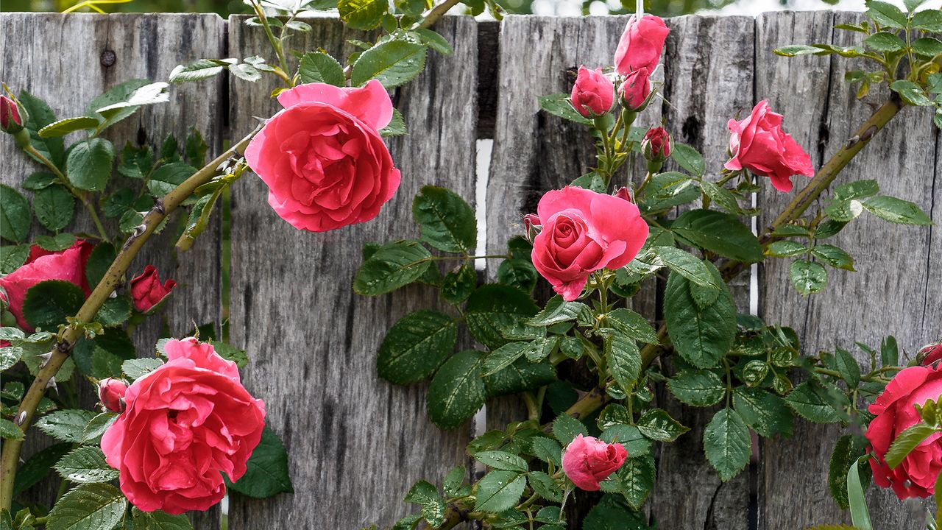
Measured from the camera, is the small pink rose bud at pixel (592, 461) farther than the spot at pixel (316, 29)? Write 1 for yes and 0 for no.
0
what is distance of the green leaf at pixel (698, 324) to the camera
around 666 mm
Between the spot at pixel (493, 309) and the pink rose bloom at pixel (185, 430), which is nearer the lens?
the pink rose bloom at pixel (185, 430)
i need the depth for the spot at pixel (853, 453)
around 669 mm
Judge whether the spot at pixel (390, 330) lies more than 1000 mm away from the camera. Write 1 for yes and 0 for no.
0
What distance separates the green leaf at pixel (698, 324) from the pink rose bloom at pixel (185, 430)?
around 294 mm
